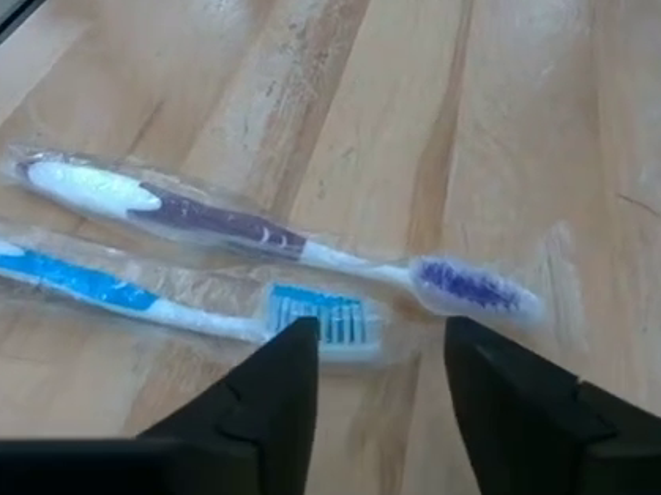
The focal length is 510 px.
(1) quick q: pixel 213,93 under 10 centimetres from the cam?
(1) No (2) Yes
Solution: (1) No
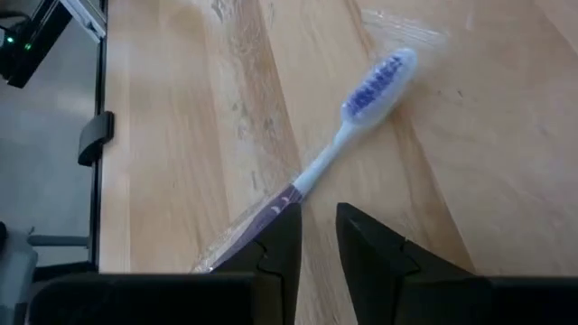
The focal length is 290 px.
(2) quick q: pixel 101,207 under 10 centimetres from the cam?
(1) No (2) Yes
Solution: (1) No
